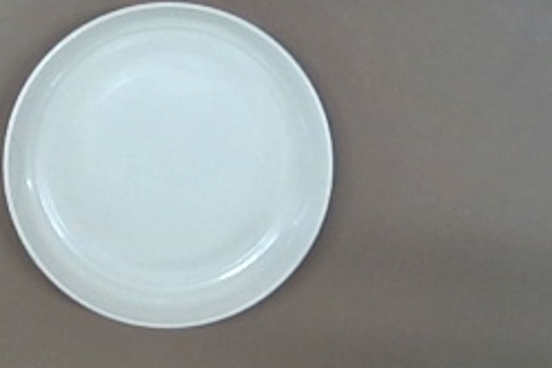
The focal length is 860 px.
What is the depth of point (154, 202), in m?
0.541
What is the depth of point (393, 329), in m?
0.556
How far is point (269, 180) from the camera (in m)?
0.538
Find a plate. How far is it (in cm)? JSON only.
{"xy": [169, 158], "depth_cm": 53.7}
